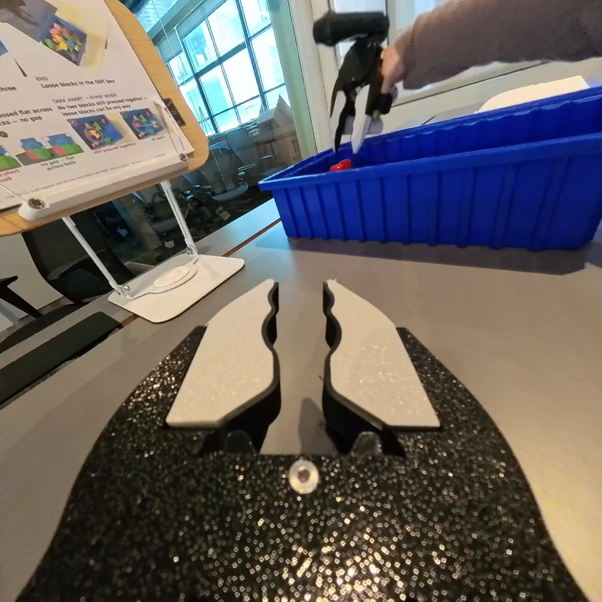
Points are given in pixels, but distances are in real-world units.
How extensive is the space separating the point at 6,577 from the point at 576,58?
0.693 metres

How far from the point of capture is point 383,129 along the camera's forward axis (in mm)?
3530

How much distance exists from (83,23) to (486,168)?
0.514 meters

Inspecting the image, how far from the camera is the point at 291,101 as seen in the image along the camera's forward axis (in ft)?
12.203

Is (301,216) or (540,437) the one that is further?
(301,216)

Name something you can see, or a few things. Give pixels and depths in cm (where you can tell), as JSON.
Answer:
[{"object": "grey table", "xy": [456, 309], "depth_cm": 22.2}, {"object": "red block", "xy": [340, 165]}, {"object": "instruction sheet", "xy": [81, 107], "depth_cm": 31.5}, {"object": "blue bin", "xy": [472, 150]}]

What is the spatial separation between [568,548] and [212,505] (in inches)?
5.99

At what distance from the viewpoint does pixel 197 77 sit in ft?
15.151

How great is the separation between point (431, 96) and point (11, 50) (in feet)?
13.471

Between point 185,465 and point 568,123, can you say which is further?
point 568,123

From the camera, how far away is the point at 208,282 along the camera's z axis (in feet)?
1.289

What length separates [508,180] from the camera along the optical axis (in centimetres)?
23.6

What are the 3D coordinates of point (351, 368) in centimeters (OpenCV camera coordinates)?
(1.6, 2.1, 7.8)

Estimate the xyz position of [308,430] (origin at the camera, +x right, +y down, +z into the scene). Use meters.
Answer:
(0.005, 0.087, 0.170)

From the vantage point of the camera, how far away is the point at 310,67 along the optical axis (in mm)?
3442

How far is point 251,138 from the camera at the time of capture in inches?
153.24

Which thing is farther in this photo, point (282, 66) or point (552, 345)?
point (282, 66)

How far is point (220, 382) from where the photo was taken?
7.3 centimetres
